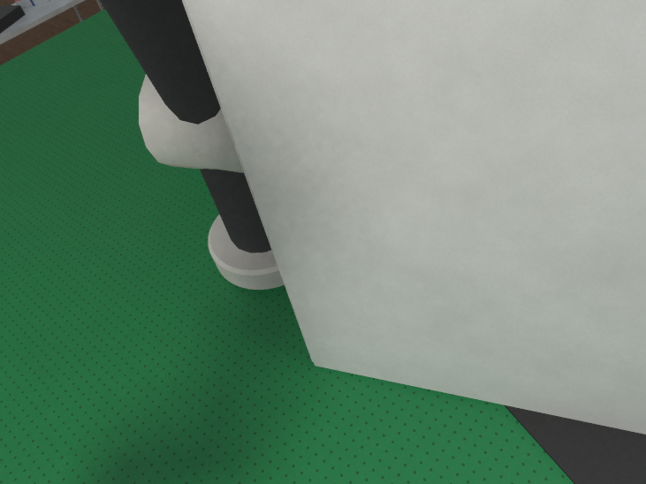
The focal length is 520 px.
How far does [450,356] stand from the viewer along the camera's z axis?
0.419 metres

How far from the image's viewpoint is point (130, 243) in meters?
0.666

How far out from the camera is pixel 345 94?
9.92 inches

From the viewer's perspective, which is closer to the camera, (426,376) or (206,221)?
(426,376)

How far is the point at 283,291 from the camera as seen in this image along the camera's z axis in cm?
57.9

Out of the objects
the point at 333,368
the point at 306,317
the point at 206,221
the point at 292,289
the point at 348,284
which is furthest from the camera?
the point at 206,221

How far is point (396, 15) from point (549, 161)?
102mm

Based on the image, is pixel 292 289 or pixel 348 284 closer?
pixel 348 284

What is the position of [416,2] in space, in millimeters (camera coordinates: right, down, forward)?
(38, -97, 207)

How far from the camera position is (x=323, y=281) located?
388 millimetres

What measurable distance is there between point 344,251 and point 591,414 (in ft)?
0.848

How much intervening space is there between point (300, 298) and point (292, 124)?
0.584 feet

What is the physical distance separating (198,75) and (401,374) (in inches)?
12.14

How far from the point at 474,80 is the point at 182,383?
421mm

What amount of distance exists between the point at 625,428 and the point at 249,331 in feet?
1.170

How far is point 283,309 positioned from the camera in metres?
0.563

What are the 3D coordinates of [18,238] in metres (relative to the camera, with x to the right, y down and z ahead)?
(-0.410, -0.004, 0.705)

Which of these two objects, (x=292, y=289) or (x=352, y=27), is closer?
(x=352, y=27)

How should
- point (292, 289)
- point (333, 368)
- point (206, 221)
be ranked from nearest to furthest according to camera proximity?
1. point (292, 289)
2. point (333, 368)
3. point (206, 221)

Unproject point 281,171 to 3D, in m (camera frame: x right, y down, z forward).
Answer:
(-0.025, -0.042, 0.309)

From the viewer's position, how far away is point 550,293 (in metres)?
0.322

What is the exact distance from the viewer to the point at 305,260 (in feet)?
1.226

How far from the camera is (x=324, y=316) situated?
429 millimetres
